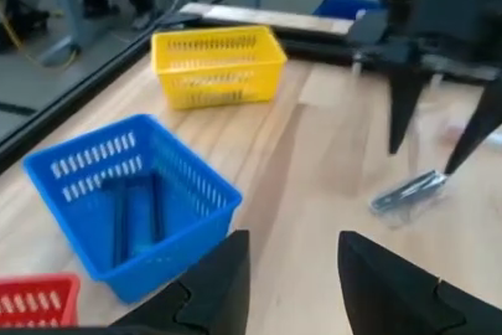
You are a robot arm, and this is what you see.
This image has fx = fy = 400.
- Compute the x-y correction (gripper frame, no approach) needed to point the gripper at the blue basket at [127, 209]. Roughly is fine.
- Left: 5in; down: 3in.
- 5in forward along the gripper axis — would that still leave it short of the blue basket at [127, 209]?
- Yes.
